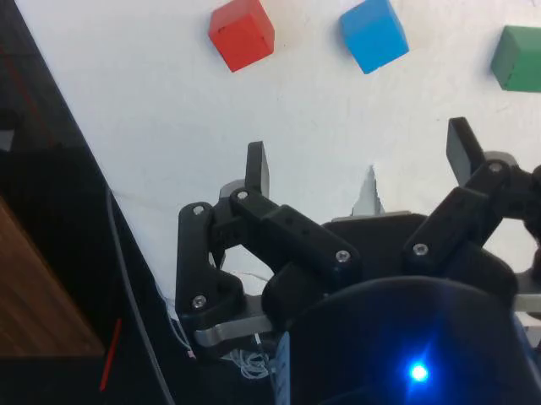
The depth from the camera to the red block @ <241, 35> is 51.0 centimeters.
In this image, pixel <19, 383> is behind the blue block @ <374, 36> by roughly 64.9 centimeters.
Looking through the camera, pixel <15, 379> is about 116.0 centimeters away.
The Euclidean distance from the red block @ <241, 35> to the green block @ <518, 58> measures 27.9 centimeters.
